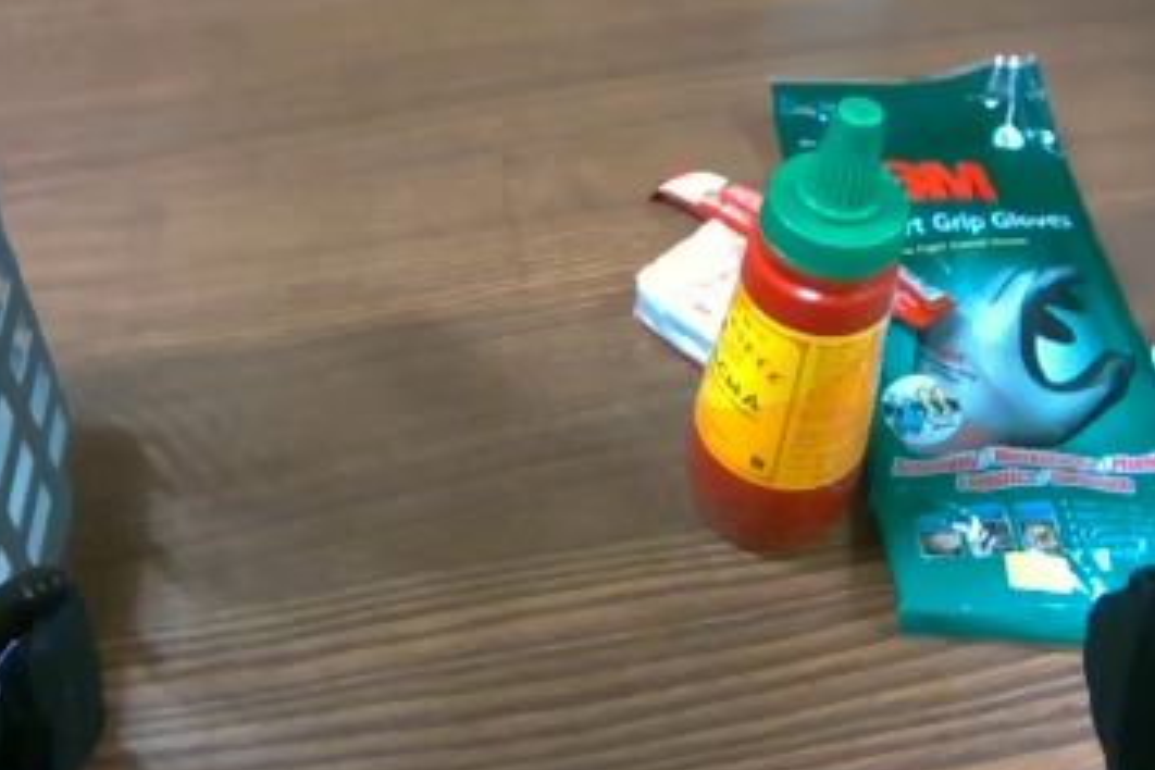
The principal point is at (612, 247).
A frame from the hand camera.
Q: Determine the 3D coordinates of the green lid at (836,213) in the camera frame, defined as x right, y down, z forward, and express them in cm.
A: (6.1, -1.0, 28.7)
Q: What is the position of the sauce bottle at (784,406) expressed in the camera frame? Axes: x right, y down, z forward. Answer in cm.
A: (5.3, 4.8, 32.6)
